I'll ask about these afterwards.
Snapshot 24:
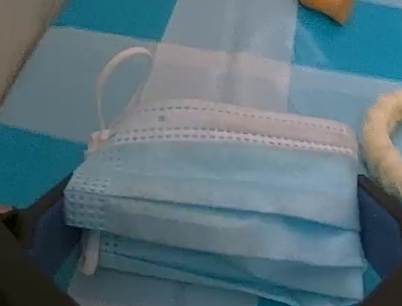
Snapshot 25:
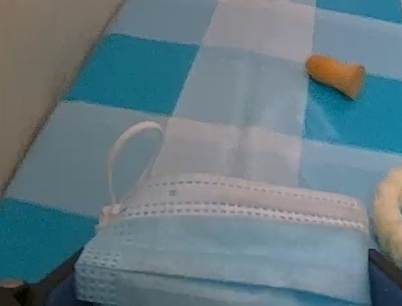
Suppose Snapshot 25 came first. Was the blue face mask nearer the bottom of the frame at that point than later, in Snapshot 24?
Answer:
yes
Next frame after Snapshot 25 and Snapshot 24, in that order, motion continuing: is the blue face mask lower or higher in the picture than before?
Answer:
higher
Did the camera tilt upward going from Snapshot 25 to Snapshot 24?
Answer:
no
